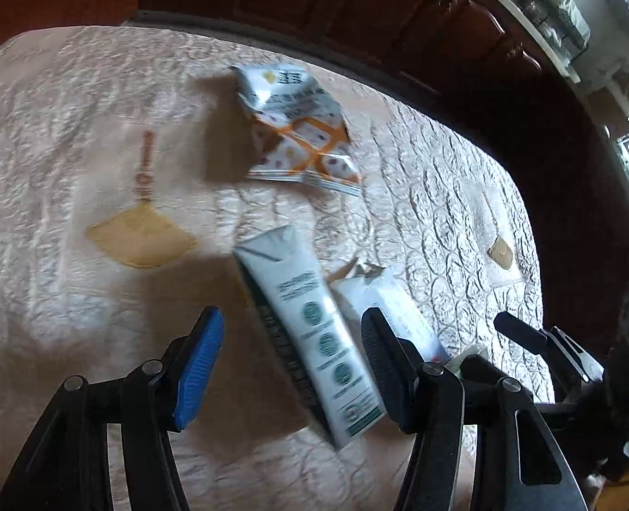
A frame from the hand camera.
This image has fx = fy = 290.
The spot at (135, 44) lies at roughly 0.176 m from the camera.
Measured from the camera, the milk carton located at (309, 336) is 0.133 m away.
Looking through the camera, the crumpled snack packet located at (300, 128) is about 0.201 m away.
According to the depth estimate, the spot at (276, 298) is 0.133 m from the camera.
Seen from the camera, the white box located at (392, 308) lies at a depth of 0.192 m.
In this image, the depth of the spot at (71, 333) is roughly 0.115 m.
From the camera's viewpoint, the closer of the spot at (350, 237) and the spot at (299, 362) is the spot at (299, 362).
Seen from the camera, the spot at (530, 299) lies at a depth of 0.312 m.
